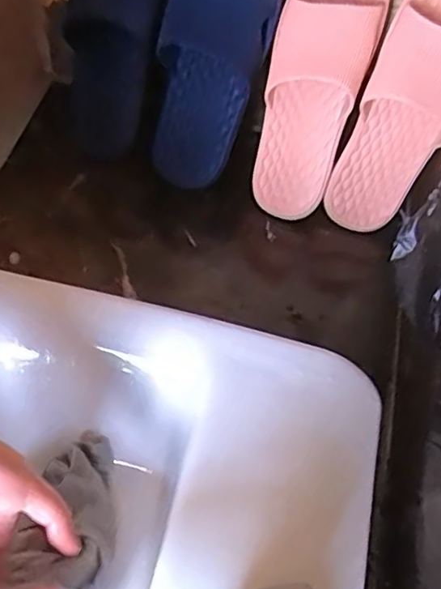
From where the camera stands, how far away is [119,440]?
1.659 ft

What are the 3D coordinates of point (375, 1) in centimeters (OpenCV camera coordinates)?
(14.7, -28.1, 61.5)

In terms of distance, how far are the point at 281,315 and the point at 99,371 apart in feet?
0.747

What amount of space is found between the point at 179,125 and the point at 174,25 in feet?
0.388

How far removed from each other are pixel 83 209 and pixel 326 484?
421 mm

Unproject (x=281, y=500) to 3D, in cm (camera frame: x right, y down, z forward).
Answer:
(4.4, 15.0, 42.8)

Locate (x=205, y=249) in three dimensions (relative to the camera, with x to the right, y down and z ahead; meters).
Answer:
(-0.018, -0.049, 0.670)

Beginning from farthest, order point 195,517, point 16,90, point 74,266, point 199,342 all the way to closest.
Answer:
point 16,90
point 74,266
point 199,342
point 195,517

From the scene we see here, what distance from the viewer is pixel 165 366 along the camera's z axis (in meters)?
0.494

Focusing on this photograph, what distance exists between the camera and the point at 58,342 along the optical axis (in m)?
0.503

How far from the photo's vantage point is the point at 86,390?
19.90 inches

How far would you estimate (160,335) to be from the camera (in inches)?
19.44

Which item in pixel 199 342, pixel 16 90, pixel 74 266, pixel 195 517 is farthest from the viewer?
pixel 16 90

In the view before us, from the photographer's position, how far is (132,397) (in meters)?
0.503

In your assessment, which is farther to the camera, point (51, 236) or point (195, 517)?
point (51, 236)

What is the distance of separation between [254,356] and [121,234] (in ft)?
0.876

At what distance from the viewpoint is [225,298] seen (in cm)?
65.1

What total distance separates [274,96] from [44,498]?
478mm

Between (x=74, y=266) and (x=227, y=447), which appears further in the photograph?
(x=74, y=266)

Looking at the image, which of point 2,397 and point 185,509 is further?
point 2,397

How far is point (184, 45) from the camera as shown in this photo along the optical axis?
0.622 m

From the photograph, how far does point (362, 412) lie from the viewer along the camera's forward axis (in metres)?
0.462

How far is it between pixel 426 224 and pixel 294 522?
273 millimetres
